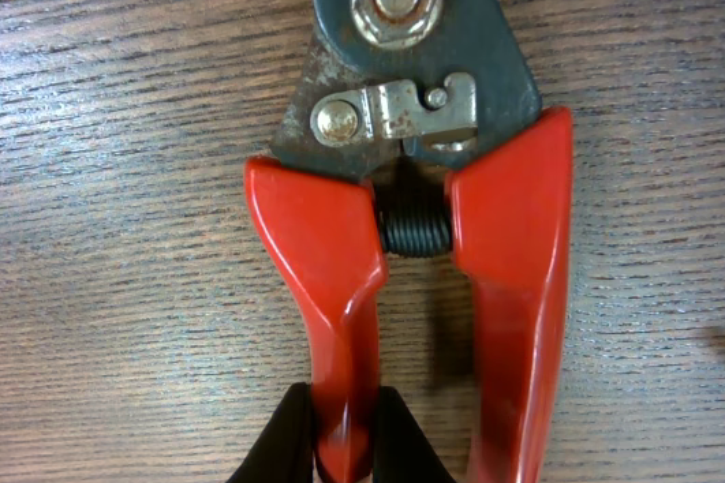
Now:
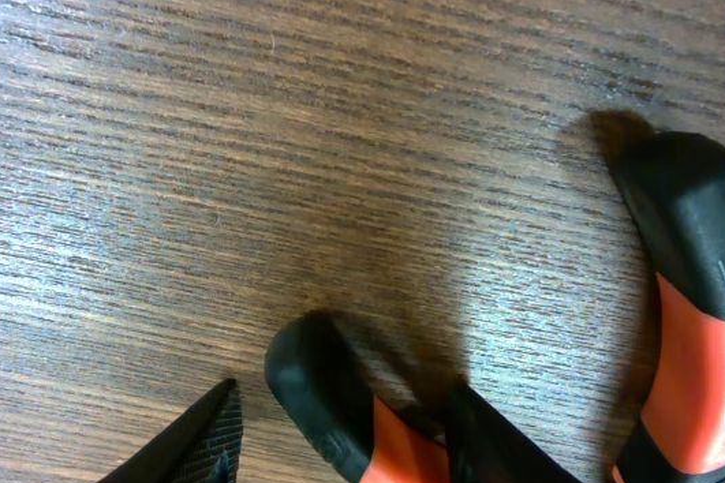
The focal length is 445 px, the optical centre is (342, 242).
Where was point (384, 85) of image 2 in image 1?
out of view
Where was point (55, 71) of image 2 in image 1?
out of view
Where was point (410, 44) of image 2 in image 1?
out of view
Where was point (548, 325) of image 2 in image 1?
out of view
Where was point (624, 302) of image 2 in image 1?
out of view
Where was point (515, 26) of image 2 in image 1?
out of view
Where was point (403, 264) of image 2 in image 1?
out of view
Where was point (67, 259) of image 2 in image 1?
out of view
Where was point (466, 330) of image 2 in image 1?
out of view
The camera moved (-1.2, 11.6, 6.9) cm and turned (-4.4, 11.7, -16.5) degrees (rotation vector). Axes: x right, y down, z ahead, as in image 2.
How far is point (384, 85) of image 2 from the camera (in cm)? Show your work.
Match in image 1: out of view, so can't triangulate
Depth: about 6.7 cm
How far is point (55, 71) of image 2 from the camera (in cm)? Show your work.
Match in image 1: out of view, so can't triangulate
Depth: about 6.6 cm
